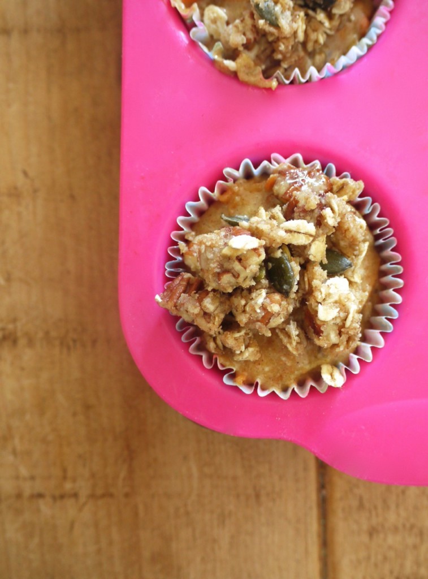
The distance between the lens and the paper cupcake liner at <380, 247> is 19.9cm.
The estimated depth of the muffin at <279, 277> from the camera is 17.5cm.
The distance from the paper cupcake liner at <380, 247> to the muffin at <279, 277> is 4.3cm.
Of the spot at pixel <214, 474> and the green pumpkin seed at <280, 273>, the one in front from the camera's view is the green pumpkin seed at <280, 273>.
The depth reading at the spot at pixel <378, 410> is 19.3cm.
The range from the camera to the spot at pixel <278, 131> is 19.5cm.
